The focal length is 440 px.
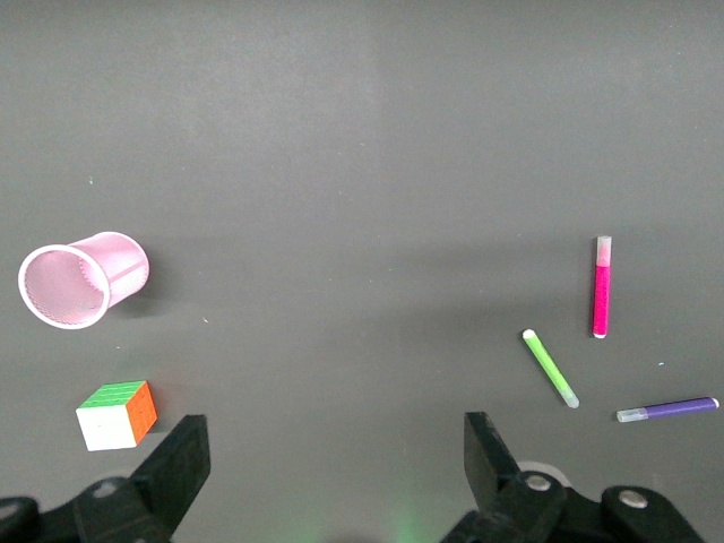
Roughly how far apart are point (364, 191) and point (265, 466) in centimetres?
40.9

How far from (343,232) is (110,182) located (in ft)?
0.91

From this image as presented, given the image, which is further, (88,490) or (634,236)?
(634,236)

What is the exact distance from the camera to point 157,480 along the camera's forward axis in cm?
11.5

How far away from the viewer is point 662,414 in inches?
23.21

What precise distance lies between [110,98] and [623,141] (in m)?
0.58

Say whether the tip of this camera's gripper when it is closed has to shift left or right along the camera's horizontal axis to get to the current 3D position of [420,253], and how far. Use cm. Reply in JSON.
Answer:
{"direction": "right", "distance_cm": 7.7}

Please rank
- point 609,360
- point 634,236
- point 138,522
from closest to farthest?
1. point 138,522
2. point 634,236
3. point 609,360

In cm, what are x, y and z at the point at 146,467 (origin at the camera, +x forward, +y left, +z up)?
(11.6, 5.9, -5.1)

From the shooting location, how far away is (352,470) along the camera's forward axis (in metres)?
0.62

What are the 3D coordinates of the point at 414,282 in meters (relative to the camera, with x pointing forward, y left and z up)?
(0.543, -0.061, -0.007)

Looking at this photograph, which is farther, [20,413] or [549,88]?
[20,413]

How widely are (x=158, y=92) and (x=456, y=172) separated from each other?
0.34 meters

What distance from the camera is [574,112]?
488mm

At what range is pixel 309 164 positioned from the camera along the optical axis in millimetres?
503

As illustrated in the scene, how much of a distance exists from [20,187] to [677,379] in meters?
0.86

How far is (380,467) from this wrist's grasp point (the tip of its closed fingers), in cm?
50.4

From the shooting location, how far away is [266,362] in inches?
22.56

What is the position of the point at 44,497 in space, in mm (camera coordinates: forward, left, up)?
(629, 464, -319)

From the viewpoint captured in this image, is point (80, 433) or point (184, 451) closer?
point (184, 451)

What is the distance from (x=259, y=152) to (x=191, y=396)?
33.5cm

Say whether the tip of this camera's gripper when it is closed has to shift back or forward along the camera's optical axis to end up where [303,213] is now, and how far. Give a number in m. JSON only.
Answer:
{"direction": "forward", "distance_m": 0.355}

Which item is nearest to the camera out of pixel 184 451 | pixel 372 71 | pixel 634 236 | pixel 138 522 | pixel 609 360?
pixel 138 522

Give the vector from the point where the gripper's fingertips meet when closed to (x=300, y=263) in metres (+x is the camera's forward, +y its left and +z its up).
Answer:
(0.371, 0.069, 0.079)

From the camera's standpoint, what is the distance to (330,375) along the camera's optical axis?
0.58m

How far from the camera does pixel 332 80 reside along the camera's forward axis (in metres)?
0.48

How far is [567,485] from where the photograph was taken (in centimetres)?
63.1
